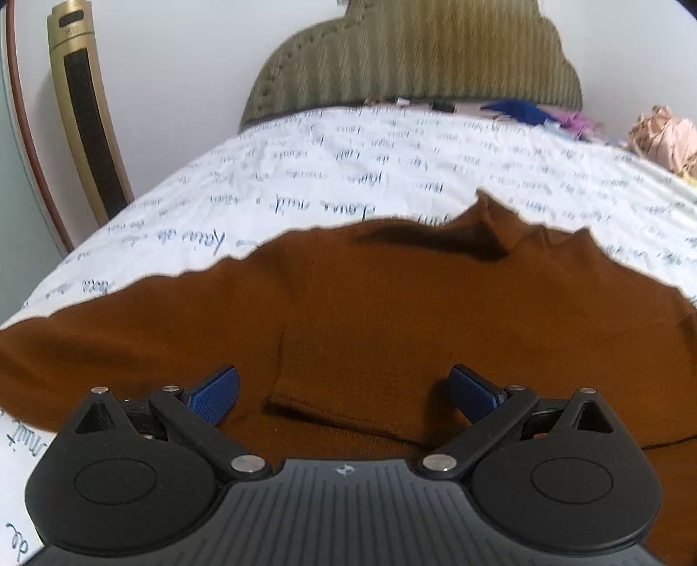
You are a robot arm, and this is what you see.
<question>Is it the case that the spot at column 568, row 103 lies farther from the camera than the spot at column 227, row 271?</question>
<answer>Yes.</answer>
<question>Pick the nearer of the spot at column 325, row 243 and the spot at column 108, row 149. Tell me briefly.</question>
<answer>The spot at column 325, row 243, by the look of it.</answer>
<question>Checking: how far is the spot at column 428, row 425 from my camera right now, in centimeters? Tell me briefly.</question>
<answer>I'd estimate 13.5 centimetres.</answer>
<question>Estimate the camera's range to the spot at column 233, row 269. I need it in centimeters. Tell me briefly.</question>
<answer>21.4 centimetres from the camera.</answer>
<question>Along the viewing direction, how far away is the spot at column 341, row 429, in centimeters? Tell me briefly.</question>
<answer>13.6 centimetres.</answer>
